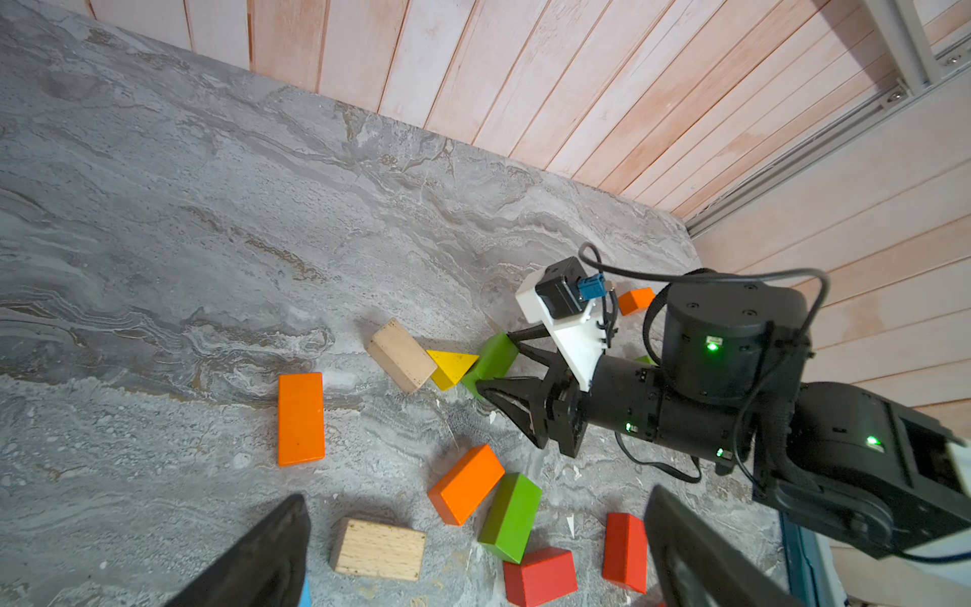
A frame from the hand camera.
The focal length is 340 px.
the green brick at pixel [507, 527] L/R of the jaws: Right.
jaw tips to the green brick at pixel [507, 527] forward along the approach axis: 11 centimetres.
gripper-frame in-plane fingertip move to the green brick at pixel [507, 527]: 3 centimetres to the right, then 19 centimetres down.
